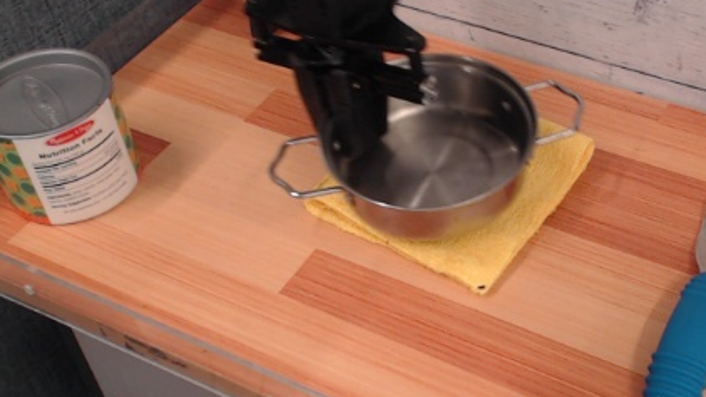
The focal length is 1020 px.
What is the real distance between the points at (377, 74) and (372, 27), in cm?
2.1
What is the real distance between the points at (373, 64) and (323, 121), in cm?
4.3
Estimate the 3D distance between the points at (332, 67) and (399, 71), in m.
0.037
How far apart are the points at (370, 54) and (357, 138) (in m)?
0.041
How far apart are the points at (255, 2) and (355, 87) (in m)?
0.074
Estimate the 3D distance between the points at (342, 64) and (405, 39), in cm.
3.7
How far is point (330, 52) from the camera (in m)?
0.474
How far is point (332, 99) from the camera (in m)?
0.485
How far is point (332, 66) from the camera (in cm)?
46.9
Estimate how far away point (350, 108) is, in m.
0.463
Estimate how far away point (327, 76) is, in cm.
46.0
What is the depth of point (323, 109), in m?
0.482
